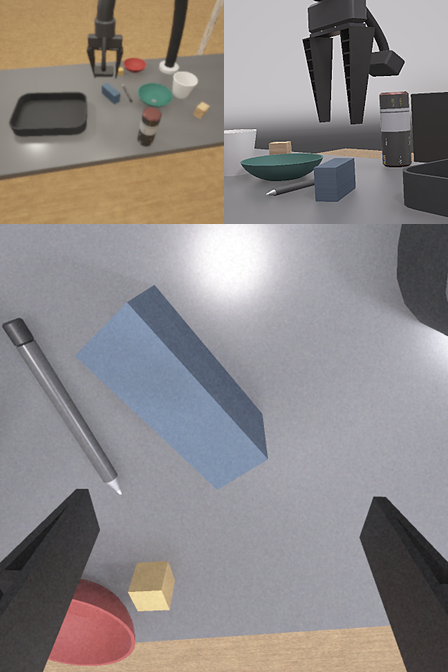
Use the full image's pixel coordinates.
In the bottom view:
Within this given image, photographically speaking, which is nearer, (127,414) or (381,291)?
(381,291)

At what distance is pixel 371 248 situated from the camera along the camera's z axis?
0.443 feet

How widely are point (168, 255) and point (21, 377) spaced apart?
0.333ft

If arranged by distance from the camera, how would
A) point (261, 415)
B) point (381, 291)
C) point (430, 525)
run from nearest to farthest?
point (381, 291), point (261, 415), point (430, 525)

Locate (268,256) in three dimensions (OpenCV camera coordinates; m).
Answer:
(0.019, -0.081, 0.138)

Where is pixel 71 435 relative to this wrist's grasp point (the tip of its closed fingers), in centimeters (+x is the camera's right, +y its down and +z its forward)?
(-9.2, -2.5, 10.4)

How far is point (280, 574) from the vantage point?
0.259m

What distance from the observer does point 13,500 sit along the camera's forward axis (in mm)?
225

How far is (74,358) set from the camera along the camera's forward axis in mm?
167

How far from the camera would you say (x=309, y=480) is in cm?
20.4

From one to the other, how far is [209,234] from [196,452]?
9.1 cm

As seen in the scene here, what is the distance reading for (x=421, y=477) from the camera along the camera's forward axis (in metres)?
0.200

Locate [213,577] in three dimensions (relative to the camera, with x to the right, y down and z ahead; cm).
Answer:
(-0.8, 10.5, 26.4)

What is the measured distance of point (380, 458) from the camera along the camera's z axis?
193 millimetres

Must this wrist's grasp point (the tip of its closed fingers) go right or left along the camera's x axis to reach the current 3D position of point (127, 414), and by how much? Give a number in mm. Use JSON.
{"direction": "left", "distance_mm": 56}

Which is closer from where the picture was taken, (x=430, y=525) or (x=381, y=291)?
(x=381, y=291)

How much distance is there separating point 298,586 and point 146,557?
126mm

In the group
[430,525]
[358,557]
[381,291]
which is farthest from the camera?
[358,557]

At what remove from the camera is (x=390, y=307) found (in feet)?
0.483

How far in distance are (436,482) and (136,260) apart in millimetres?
207

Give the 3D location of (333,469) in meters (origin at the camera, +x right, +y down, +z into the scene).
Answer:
(0.067, 0.013, 0.199)

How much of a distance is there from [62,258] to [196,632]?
316mm

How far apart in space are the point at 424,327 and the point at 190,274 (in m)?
0.110

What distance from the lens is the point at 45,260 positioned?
0.142 metres

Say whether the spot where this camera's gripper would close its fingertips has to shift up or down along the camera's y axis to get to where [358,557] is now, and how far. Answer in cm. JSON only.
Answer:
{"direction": "down", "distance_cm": 6.4}

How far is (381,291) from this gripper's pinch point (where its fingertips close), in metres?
0.124
